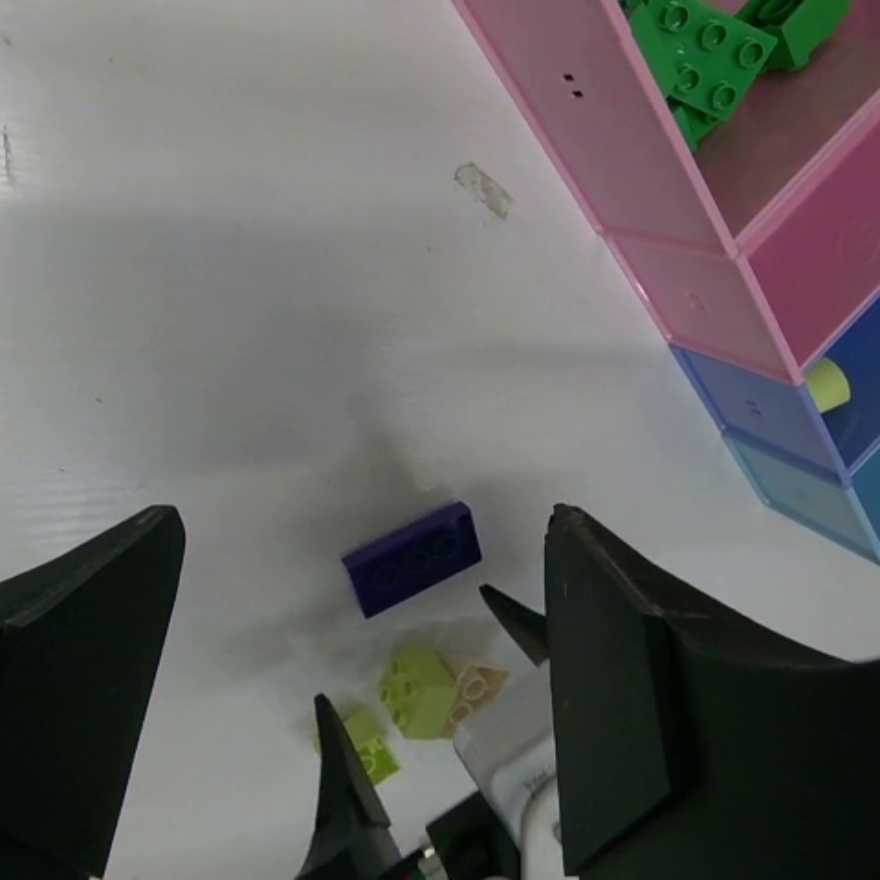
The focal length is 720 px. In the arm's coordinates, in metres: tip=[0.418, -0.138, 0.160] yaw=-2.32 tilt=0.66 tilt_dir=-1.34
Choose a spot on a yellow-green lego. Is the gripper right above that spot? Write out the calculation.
Yellow-green lego: at (417, 692)
Going straight down, the gripper lands at: (202, 370)
Error right in the picture ≈ 0.086 m
Error up in the picture ≈ -0.160 m
Picture right, in the arm's axes = (cos(yaw), sin(yaw)) = (cos(-2.32), sin(-2.32)) = (-0.681, -0.732)
Picture up, in the arm's axes = (-sin(yaw), cos(yaw)) = (0.732, -0.681)
Move = error right × picture right + error up × picture up = 0.086 × (-0.681, -0.732) + (-0.160) × (0.732, -0.681) = (-0.176, 0.046) m
Target = tip + move = (0.418, -0.138) + (-0.176, 0.046) = (0.242, -0.092) m
Length of the move = √((-0.176)² + 0.046²) = 0.182 m
Lined up (within 0.02 m)? 0.182 ≥ 0.02, so no
